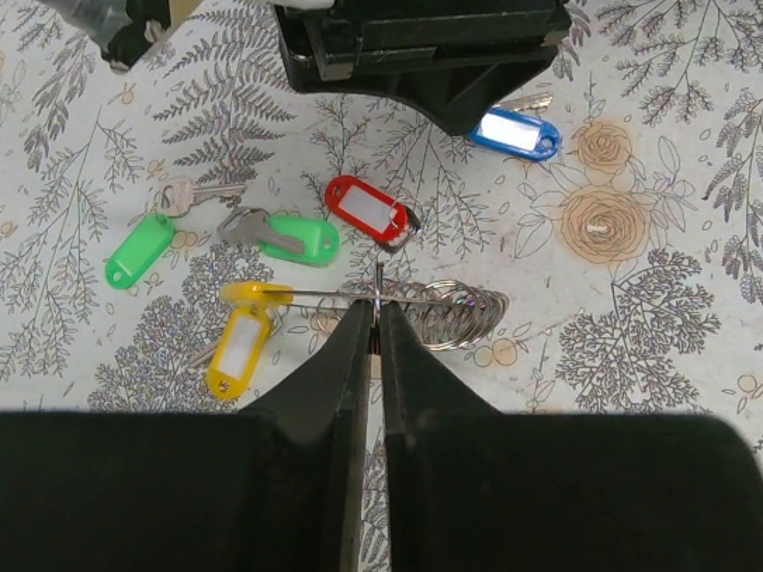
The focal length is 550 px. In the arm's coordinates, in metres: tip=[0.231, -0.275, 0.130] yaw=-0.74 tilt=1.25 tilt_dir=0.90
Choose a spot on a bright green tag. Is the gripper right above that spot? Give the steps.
Bright green tag: at (151, 238)
Where the gripper would land: (422, 369)
Error right in the image ~ -0.147 m
Error up in the image ~ 0.072 m
Image right, in the arm's axes = (cos(yaw), sin(yaw)) = (cos(-0.74), sin(-0.74)) = (0.738, -0.674)
Image up, in the arm's axes = (-sin(yaw), cos(yaw)) = (0.674, 0.738)
Move = error right * image right + error up * image up = -0.147 * (0.738, -0.674) + 0.072 * (0.674, 0.738) = (-0.060, 0.152) m
Goal = tip + move = (0.231, -0.275) + (-0.060, 0.152) = (0.171, -0.123) m
Distance to move = sqrt((-0.060)**2 + 0.152**2) = 0.163 m
Lined up (within 0.02 m)? 0.163 >= 0.02, so no
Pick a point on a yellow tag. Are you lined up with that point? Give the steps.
Yellow tag: at (248, 329)
Where the gripper would land: (422, 369)
Error right in the image ~ -0.086 m
Error up in the image ~ 0.020 m
Image right, in the arm's axes = (cos(yaw), sin(yaw)) = (cos(-0.74), sin(-0.74)) = (0.738, -0.674)
Image up, in the arm's axes = (-sin(yaw), cos(yaw)) = (0.674, 0.738)
Move = error right * image right + error up * image up = -0.086 * (0.738, -0.674) + 0.020 * (0.674, 0.738) = (-0.050, 0.073) m
Goal = tip + move = (0.231, -0.275) + (-0.050, 0.073) = (0.181, -0.202) m
Distance to move = sqrt((-0.050)**2 + 0.073**2) = 0.088 m
Lined up (within 0.02 m)? 0.088 >= 0.02, so no
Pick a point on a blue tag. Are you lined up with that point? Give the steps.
Blue tag: at (529, 137)
Where the gripper would land: (422, 369)
Error right in the image ~ 0.058 m
Error up in the image ~ 0.113 m
Image right, in the arm's axes = (cos(yaw), sin(yaw)) = (cos(-0.74), sin(-0.74)) = (0.738, -0.674)
Image up, in the arm's axes = (-sin(yaw), cos(yaw)) = (0.674, 0.738)
Move = error right * image right + error up * image up = 0.058 * (0.738, -0.674) + 0.113 * (0.674, 0.738) = (0.119, 0.044) m
Goal = tip + move = (0.231, -0.275) + (0.119, 0.044) = (0.350, -0.231) m
Distance to move = sqrt(0.119**2 + 0.044**2) = 0.127 m
Lined up (within 0.02 m)? 0.127 >= 0.02, so no
